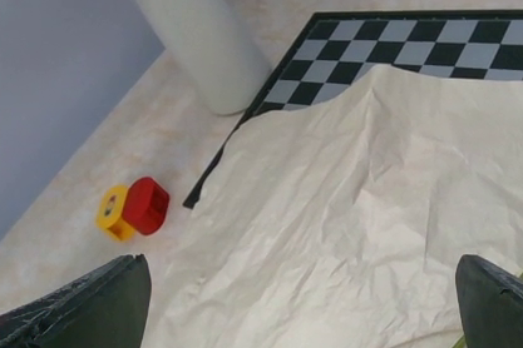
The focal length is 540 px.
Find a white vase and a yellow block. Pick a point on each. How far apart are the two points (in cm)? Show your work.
White vase: pixel (200, 28), depth ~ 59.7 cm
Yellow block: pixel (114, 225), depth ~ 61.6 cm
Gap across the image ~ 24.2 cm
Depth gap = 61.6 - 59.7 = 1.9 cm
Distance = sqrt(gap across the image**2 + depth gap**2) = sqrt(24.2**2 + 1.9**2) = 24.3 cm
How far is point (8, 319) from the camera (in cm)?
9.6
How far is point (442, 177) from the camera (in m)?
0.456
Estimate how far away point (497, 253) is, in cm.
41.7
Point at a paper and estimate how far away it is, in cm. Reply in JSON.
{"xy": [424, 172], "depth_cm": 46.2}
